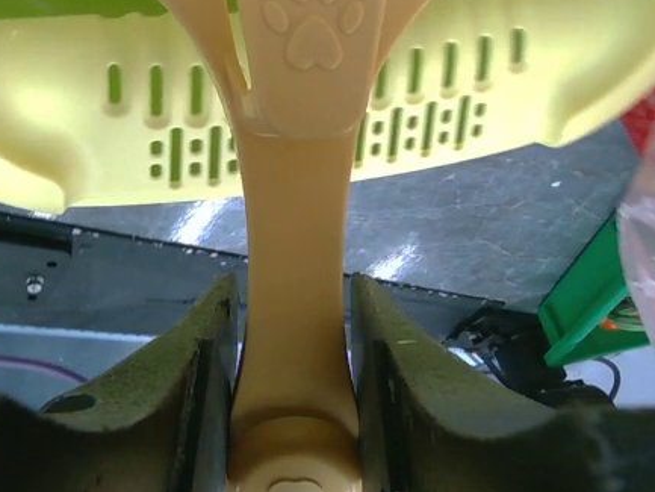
1. How distant is the spot at pixel x=253, y=100 from the spot at pixel x=501, y=273?
1: 0.340 m
2: 0.500 m
2
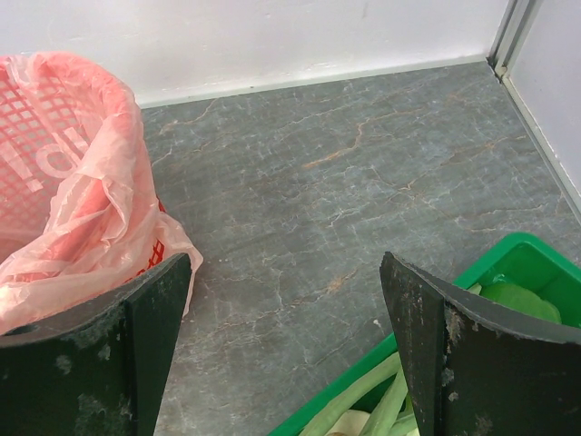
2. How distant is the spot at pixel x=27, y=183 from the spot at pixel x=339, y=224?
1: 0.328 m
2: 0.464 m
1
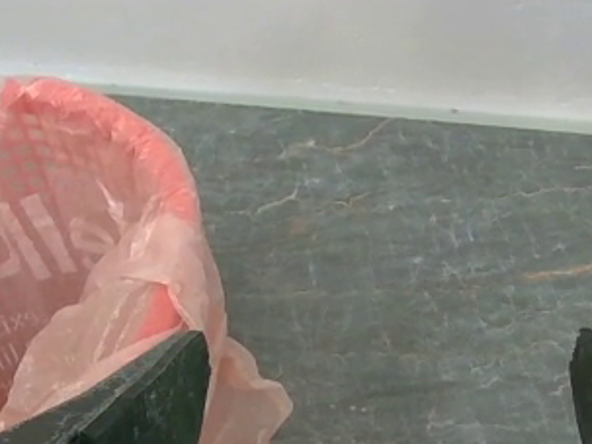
3. How distant is the spot at pixel x=458, y=419 from the spot at pixel x=460, y=122?
1: 0.526 m
2: 0.292 m
3: 0.162 m
2
